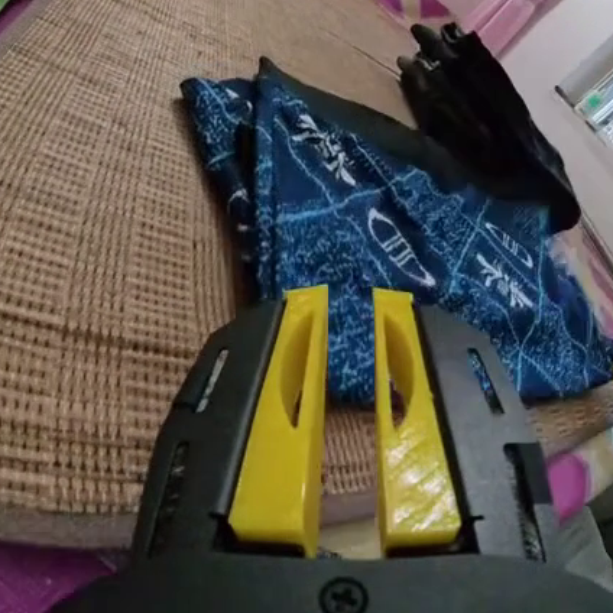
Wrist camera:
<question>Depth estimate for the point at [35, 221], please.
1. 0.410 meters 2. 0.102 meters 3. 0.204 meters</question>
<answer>3</answer>
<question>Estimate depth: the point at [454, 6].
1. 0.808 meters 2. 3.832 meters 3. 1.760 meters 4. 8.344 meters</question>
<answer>3</answer>
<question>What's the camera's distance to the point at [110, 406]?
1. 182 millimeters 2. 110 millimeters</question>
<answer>1</answer>
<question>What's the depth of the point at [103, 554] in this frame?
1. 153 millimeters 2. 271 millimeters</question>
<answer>1</answer>
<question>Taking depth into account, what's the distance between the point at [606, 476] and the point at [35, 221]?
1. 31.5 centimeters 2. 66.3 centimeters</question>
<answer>2</answer>
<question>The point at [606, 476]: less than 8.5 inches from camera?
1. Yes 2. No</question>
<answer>2</answer>
